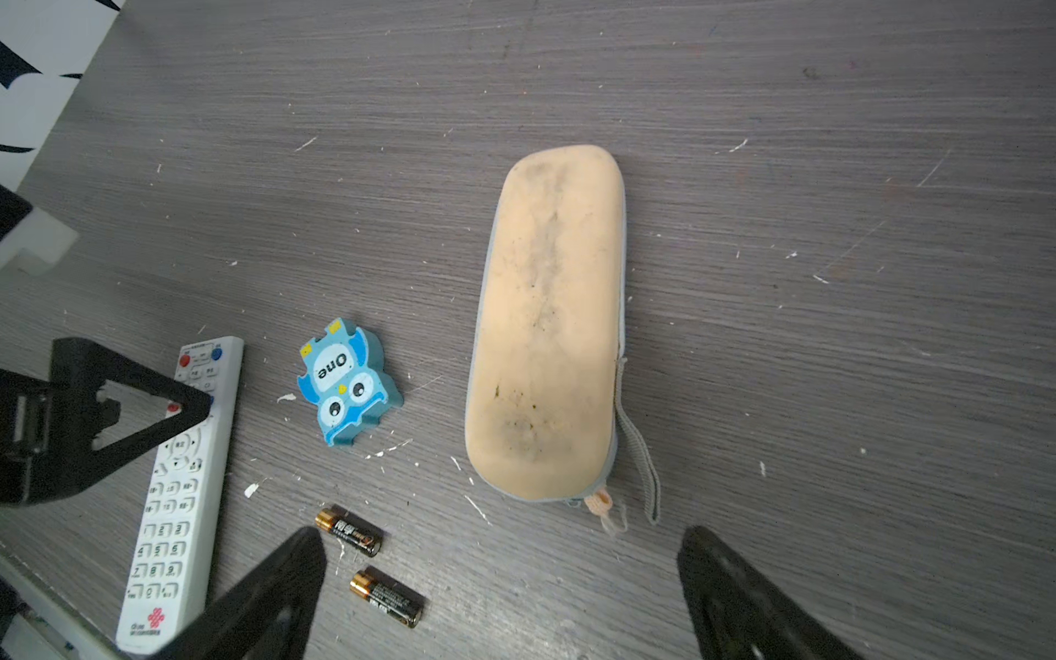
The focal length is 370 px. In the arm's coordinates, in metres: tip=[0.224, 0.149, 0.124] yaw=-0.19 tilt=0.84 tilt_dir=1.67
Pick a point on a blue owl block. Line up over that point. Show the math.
Blue owl block: pixel (346, 383)
Spot straight below the gripper: (566, 503)
Gap right in the picture ≈ -0.130 m
Gap up in the picture ≈ 0.065 m
Picture right, in the arm's axes = (cos(yaw), sin(yaw)) = (cos(-0.19), sin(-0.19)) = (0.982, -0.189)
Picture up, in the arm's axes = (-sin(yaw), cos(yaw)) = (0.189, 0.982)
Move = gap right × picture right + gap up × picture up = -0.130 × (0.982, -0.189) + 0.065 × (0.189, 0.982) = (-0.115, 0.088) m
Goal = tip + move = (0.224, 0.149) + (-0.115, 0.088) = (0.109, 0.237) m
Distance to move = √((-0.115)² + 0.088²) = 0.145 m
Lined up already (within 0.02 m)? 0.145 ≥ 0.02, so no
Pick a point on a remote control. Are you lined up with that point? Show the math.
Remote control: pixel (163, 606)
Spot straight below the gripper: (566, 503)
Gap right in the picture ≈ -0.247 m
Gap up in the picture ≈ -0.057 m
Picture right, in the arm's axes = (cos(yaw), sin(yaw)) = (cos(-0.19), sin(-0.19)) = (0.982, -0.189)
Picture up, in the arm's axes = (-sin(yaw), cos(yaw)) = (0.189, 0.982)
Move = gap right × picture right + gap up × picture up = -0.247 × (0.982, -0.189) + (-0.057) × (0.189, 0.982) = (-0.253, -0.009) m
Goal = tip + move = (0.224, 0.149) + (-0.253, -0.009) = (-0.029, 0.140) m
Distance to move = √((-0.253)² + (-0.009)²) = 0.253 m
Lined up (within 0.02 m)? 0.253 ≥ 0.02, so no
